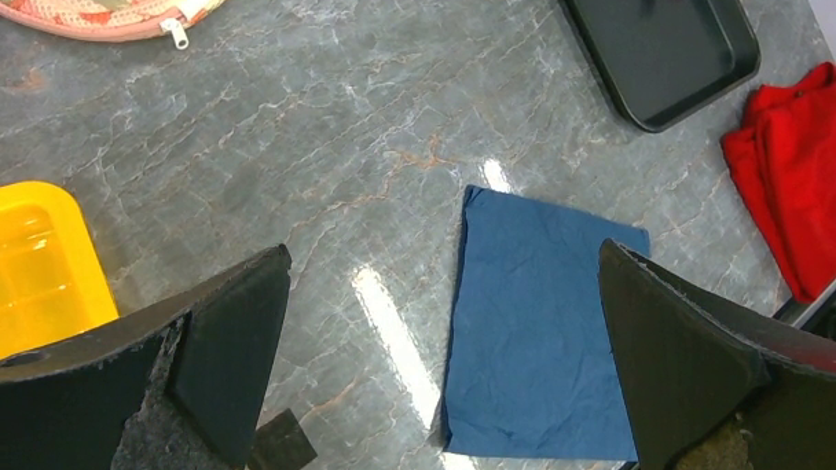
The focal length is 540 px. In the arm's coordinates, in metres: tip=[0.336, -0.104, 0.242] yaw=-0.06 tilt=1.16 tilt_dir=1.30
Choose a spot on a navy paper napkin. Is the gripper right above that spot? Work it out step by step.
Navy paper napkin: at (532, 388)
Where the gripper would land: (299, 293)
Error right in the image ~ 0.183 m
Error up in the image ~ -0.071 m
Image right, in the arm's axes = (cos(yaw), sin(yaw)) = (cos(-0.06), sin(-0.06)) = (0.998, -0.060)
Image up, in the arm's axes = (-sin(yaw), cos(yaw)) = (0.060, 0.998)
Move = error right * image right + error up * image up = 0.183 * (0.998, -0.060) + (-0.071) * (0.060, 0.998) = (0.178, -0.082) m
New position = tip + move = (0.336, -0.104) + (0.178, -0.082) = (0.514, -0.186) m
Distance to move = sqrt(0.178**2 + (-0.082)**2) = 0.196 m
Lined up (within 0.02 m)? 0.196 >= 0.02, so no
